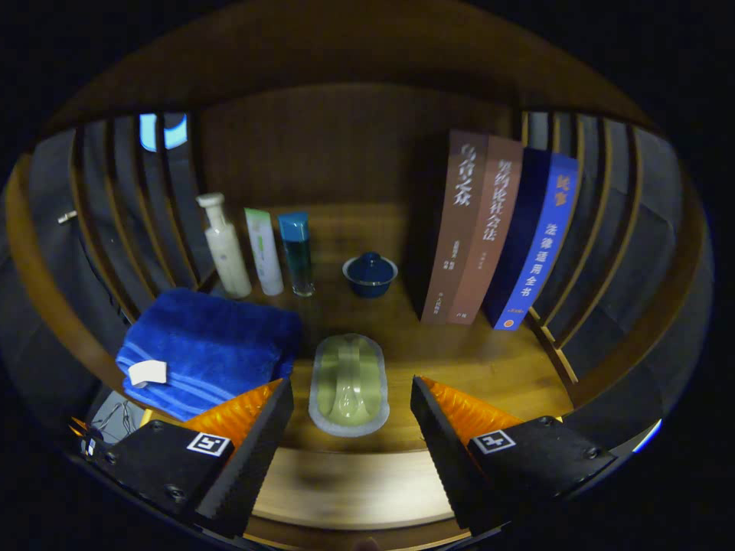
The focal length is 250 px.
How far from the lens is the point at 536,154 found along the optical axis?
189mm

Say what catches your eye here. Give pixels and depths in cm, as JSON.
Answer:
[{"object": "white bottle", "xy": [225, 248], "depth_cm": 30.1}, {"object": "wooden tabletop", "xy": [469, 360], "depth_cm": 26.6}, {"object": "small dark blue lidded cup", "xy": [370, 275], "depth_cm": 33.4}, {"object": "teal bottle", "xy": [297, 252], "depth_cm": 31.4}, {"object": "folded blue towel", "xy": [209, 349], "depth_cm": 19.6}]

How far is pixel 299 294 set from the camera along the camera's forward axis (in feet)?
1.204

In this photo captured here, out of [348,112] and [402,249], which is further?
[402,249]

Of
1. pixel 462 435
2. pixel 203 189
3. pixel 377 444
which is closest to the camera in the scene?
pixel 462 435

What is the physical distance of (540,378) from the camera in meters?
0.229

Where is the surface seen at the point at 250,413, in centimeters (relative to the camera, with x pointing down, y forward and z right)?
(7.4, 9.1, -5.4)

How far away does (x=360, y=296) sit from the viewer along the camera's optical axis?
36.8 centimetres

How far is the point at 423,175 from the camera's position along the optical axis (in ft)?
1.159

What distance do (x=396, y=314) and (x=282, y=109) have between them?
0.390 metres

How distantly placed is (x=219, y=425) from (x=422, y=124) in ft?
1.408

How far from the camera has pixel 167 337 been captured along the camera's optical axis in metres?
0.191

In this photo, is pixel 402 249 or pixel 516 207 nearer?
pixel 516 207

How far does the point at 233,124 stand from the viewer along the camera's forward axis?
0.921ft

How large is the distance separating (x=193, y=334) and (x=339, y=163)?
324 mm

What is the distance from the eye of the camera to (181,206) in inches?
12.23

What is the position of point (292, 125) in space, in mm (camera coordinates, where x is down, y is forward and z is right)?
(-259, 296, -107)

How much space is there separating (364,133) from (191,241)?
334 millimetres
